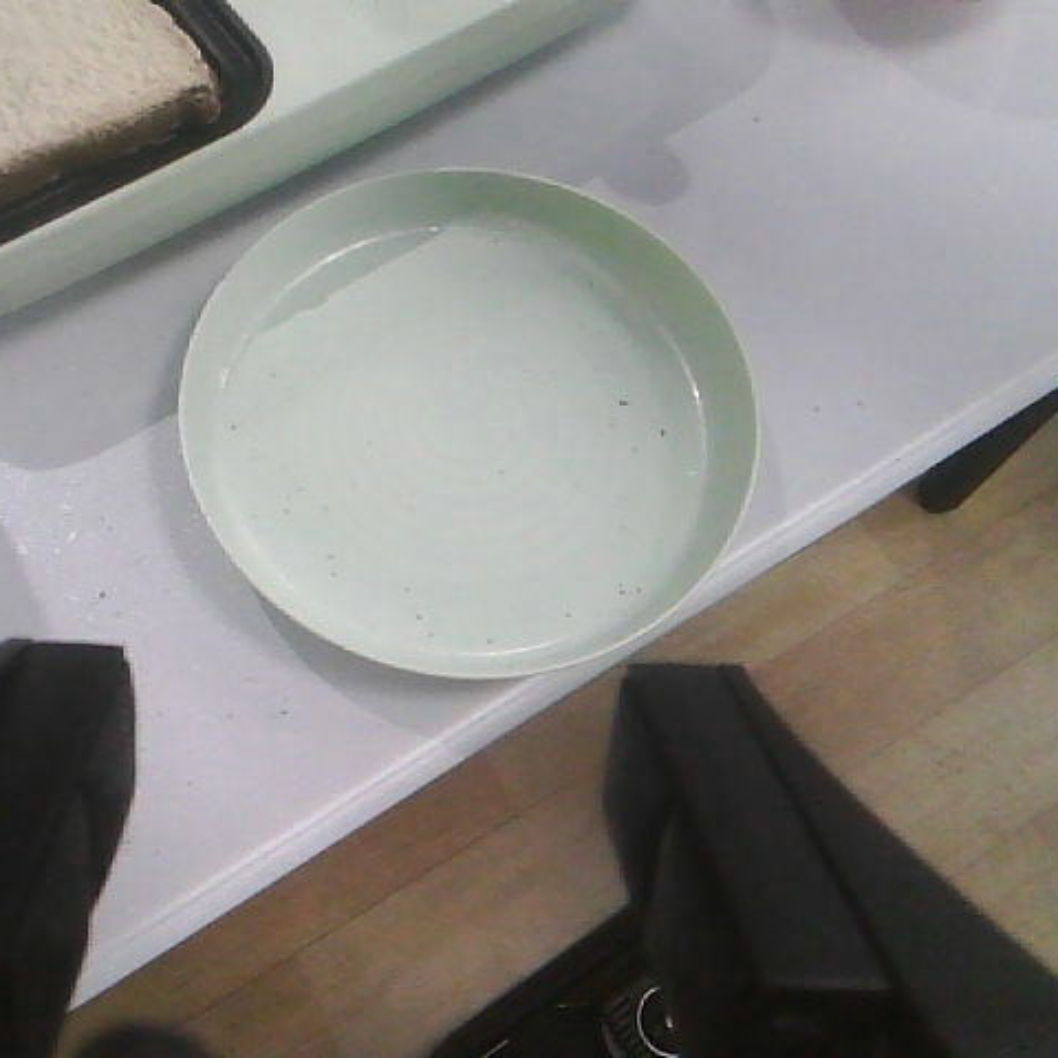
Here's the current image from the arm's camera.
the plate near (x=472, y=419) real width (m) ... 0.184
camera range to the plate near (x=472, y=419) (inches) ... 14.2
